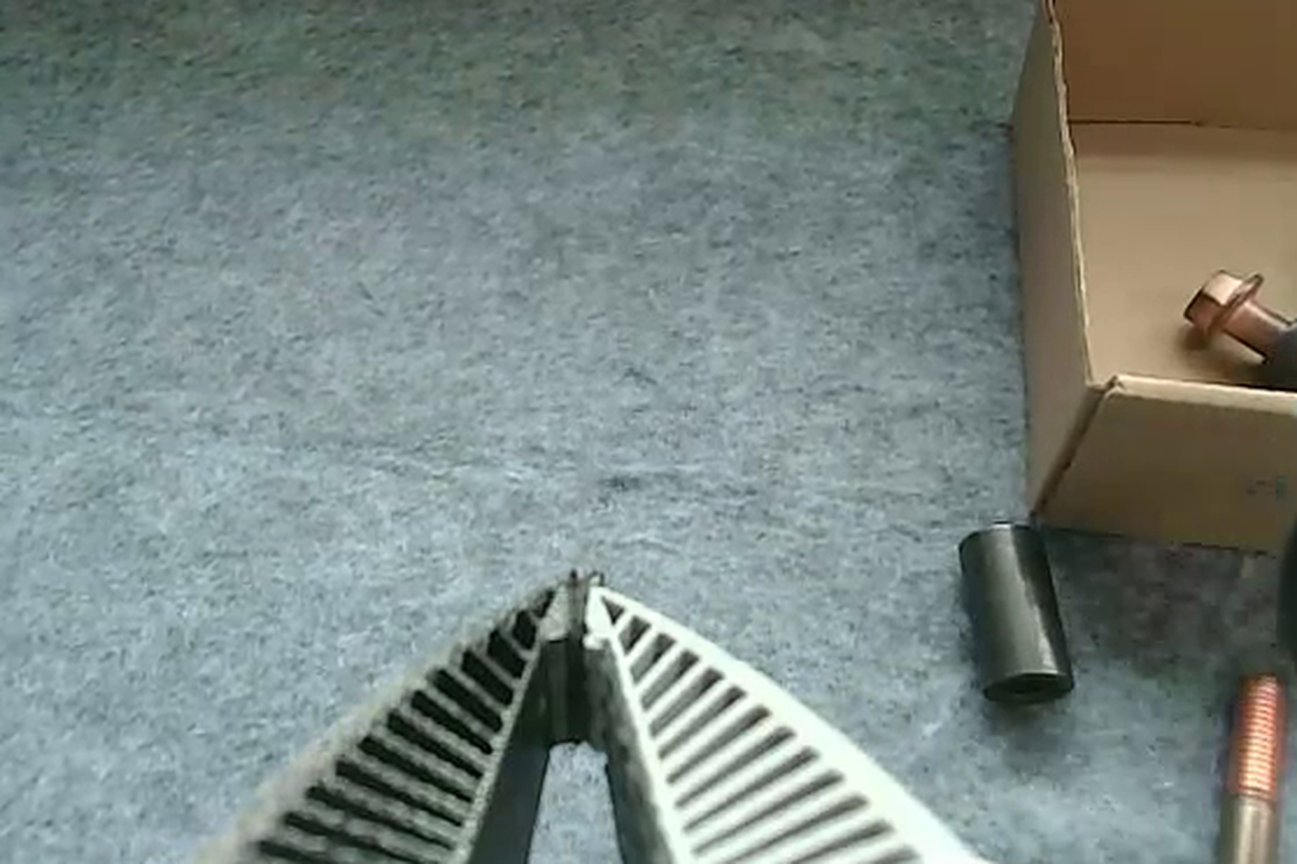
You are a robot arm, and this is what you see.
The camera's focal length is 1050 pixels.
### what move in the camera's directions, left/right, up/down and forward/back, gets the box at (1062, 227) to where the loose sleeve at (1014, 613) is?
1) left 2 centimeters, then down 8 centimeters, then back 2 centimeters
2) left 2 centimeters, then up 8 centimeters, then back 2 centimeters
1

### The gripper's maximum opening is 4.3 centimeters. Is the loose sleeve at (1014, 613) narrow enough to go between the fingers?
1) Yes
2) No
1

